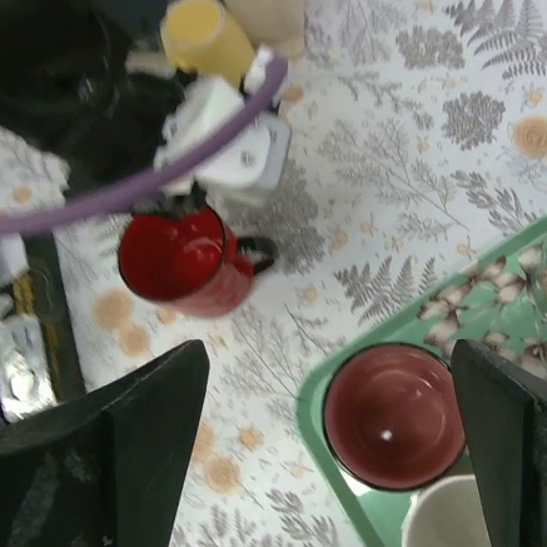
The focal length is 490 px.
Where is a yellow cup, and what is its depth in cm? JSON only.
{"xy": [203, 38], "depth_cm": 40.2}
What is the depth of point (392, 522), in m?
0.38
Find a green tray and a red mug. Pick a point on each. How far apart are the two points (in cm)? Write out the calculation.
Green tray: pixel (481, 303), depth: about 41.4 cm
Red mug: pixel (189, 265), depth: about 44.7 cm
Offset in the image plane: about 25.8 cm
Depth offset = 44.7 - 41.4 = 3.3 cm
Straight-line distance = sqrt(offset in the image plane^2 + depth offset^2) = sqrt(25.8^2 + 3.3^2) = 26.0 cm
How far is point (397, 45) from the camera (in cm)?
49.5
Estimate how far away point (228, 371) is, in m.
0.43
